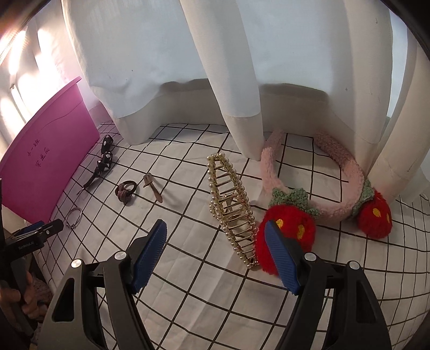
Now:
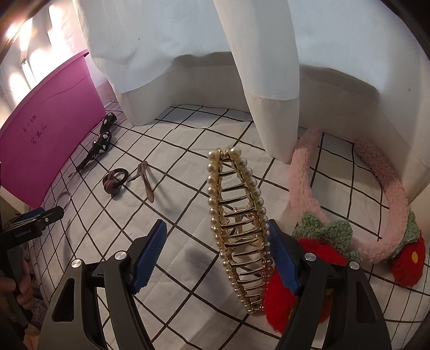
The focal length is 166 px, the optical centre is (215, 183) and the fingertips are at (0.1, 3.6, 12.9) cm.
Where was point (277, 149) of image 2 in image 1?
[250, 151]
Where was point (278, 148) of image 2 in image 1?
[250, 150]
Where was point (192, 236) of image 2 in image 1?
[197, 220]
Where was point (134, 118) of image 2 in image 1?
[131, 138]
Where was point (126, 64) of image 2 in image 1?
[123, 93]
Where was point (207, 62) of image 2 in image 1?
[188, 87]
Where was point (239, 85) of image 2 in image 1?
[216, 104]
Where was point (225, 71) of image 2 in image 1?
[204, 94]
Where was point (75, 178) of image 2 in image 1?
[83, 194]
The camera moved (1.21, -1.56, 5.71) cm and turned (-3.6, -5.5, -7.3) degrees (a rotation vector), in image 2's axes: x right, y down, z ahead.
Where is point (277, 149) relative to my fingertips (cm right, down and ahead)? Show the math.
In image 1: (250, 151)
Lens distortion: small
Without the rotation = (250, 151) rotated by (3.6, 5.5, 7.3) degrees = (272, 145)
Parallax in x = 272 - 277 = -5 px, too small to triangulate
Depth by eye ~ 15.4 cm
Right of the camera ~ 6.1 cm
Down from the camera ~ -3.4 cm
Offset = (right, down, depth) - fingertips = (6.1, -3.4, 15.4) - (0.1, 3.6, 12.9) = (6.0, -7.0, 2.5) cm
Between the fingers? no
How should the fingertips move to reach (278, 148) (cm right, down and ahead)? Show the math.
In image 1: (250, 150)
Lens distortion: small
Without the rotation = (250, 150) rotated by (3.6, 5.5, 7.3) degrees = (272, 144)
Parallax in x = 272 - 278 = -6 px, too small to triangulate
Depth by eye ~ 15.3 cm
Right of the camera ~ 6.1 cm
Down from the camera ~ -3.4 cm
Offset = (right, down, depth) - fingertips = (6.1, -3.4, 15.3) - (0.1, 3.6, 12.9) = (6.0, -7.0, 2.4) cm
Between the fingers? no
